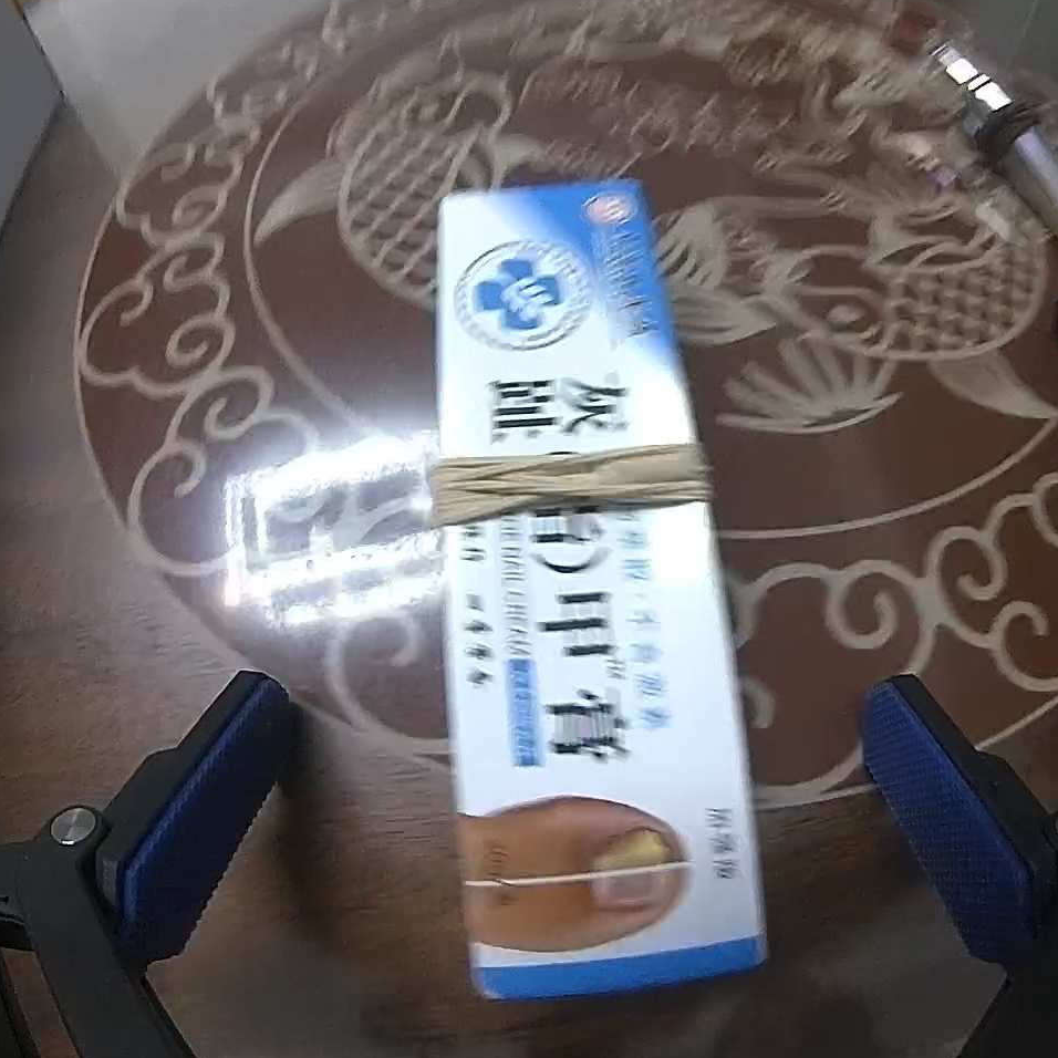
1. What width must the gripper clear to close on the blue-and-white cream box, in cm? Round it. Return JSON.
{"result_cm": 4}
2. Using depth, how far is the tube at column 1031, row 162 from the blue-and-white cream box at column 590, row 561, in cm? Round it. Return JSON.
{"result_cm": 18}
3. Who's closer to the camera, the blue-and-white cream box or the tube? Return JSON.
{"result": "blue-and-white cream box"}
